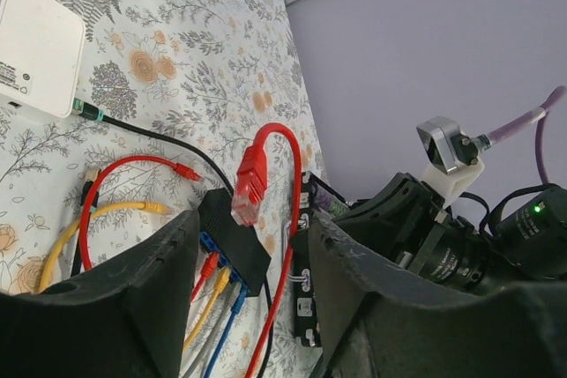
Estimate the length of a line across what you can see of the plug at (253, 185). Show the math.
Actual size: about 1.4 cm
Edge pixels: (236, 183), (265, 187)
Size in pixels = sqrt((265 - 236)^2 + (187 - 183)^2) = 29 px
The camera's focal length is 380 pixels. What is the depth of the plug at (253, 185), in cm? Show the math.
Depth = focal length * actual size / size in pixels = 380 * 1.4 / 29 = 18.3 cm
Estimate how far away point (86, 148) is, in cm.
35.2
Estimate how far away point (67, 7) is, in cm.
36.2
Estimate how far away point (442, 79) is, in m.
0.767
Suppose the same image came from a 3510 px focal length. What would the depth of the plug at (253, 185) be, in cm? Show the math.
Depth = focal length * actual size / size in pixels = 3510 * 1.4 / 29 = 169.4 cm
